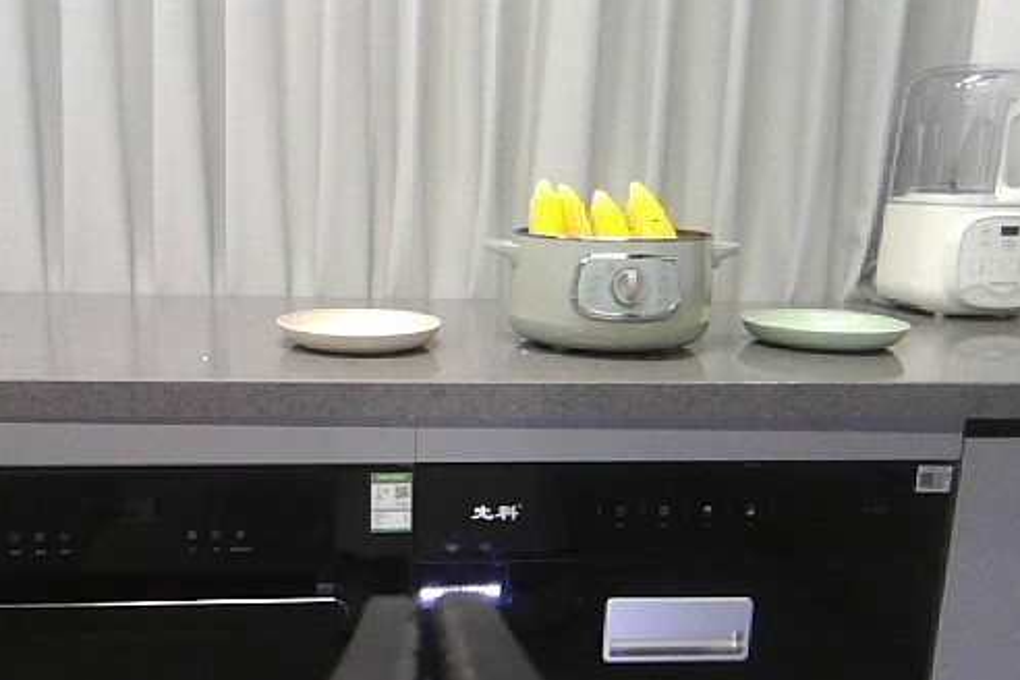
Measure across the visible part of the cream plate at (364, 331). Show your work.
True size ~ 16.7 cm
Endpoints: (285, 331), (434, 331)
Size in the image = 434 - 285 = 149 px
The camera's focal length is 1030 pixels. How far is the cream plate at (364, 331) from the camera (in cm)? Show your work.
Distance from the camera = focal length * true size / size in the image = 1030 * 16.7 / 149 = 115.4 cm
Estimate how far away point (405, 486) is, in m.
1.054
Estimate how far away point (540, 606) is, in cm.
110.0
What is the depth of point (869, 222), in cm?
164.5
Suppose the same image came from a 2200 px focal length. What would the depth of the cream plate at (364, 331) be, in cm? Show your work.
Distance from the camera = focal length * true size / size in the image = 2200 * 16.7 / 149 = 246.6 cm
